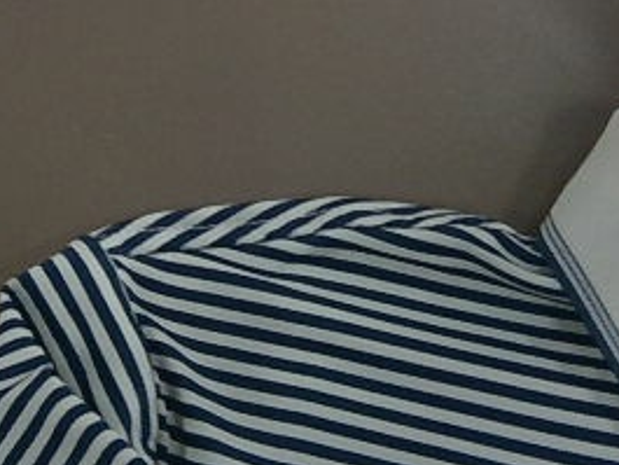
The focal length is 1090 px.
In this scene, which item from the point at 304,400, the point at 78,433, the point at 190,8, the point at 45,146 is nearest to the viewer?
the point at 78,433

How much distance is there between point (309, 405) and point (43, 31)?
0.128 m

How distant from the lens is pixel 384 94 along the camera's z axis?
0.300m

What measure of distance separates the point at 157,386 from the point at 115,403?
12 millimetres

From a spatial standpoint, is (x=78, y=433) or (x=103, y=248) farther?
(x=103, y=248)

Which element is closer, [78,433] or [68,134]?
[78,433]

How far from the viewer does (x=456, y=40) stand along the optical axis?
1.013 feet

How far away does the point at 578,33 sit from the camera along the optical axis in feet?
1.028

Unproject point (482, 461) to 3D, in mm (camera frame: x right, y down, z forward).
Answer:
(40, 54, 261)

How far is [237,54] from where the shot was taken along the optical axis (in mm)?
301

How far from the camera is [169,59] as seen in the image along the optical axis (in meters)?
0.298

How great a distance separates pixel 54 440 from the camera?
0.241 meters

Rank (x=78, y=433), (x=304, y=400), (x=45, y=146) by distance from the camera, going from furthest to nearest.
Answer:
(x=45, y=146)
(x=304, y=400)
(x=78, y=433)

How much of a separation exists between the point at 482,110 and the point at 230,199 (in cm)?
7.5

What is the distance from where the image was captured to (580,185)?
0.277 metres

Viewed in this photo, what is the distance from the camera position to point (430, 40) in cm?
30.8

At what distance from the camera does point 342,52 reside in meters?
0.304

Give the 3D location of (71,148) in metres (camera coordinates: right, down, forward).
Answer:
(-0.063, -0.022, 0.285)

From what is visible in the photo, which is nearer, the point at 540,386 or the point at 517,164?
the point at 540,386

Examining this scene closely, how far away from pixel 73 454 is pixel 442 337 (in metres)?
0.093

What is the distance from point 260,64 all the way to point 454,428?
111 mm

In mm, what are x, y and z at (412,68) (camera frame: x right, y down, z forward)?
(29, -46, 304)

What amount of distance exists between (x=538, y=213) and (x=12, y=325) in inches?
5.45
